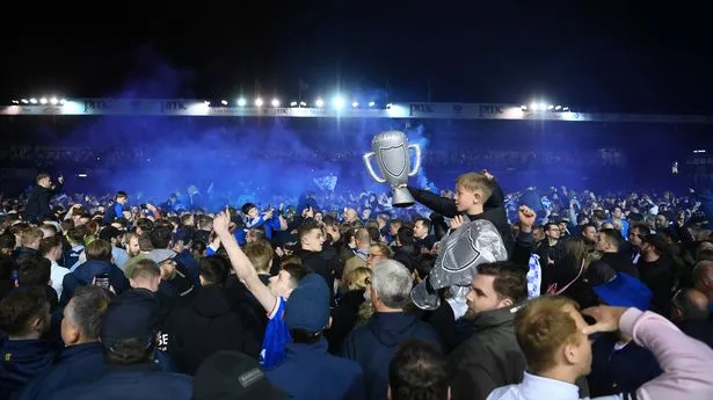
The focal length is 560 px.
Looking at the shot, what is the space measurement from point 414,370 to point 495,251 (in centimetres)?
187

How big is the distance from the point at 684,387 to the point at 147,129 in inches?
1470

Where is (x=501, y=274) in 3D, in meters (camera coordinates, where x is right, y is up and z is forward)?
(0.85, -0.43, 3.29)

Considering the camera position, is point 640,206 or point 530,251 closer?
point 530,251

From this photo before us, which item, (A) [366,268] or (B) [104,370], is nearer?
(B) [104,370]

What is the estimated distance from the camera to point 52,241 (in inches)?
252

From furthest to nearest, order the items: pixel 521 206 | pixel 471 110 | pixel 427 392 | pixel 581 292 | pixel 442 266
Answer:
pixel 471 110 → pixel 581 292 → pixel 521 206 → pixel 442 266 → pixel 427 392

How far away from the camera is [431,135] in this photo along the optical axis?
39344mm

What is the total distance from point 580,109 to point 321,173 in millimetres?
17442

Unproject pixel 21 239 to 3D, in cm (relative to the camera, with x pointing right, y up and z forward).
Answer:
(-438, -52, 738)

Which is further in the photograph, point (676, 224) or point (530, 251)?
point (676, 224)

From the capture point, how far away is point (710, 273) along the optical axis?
4809 millimetres

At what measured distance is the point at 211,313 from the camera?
14.9 ft

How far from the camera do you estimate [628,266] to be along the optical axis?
647 centimetres

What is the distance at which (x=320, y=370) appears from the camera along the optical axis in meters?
3.21

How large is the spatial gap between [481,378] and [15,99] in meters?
36.4

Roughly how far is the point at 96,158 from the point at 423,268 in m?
32.2

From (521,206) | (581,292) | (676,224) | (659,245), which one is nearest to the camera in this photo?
(521,206)

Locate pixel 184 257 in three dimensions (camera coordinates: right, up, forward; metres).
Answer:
(-2.08, -0.70, 6.83)

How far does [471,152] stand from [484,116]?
459 centimetres

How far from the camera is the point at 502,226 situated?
464 cm

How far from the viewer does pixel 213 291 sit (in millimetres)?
4641

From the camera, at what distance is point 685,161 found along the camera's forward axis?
37.3 meters
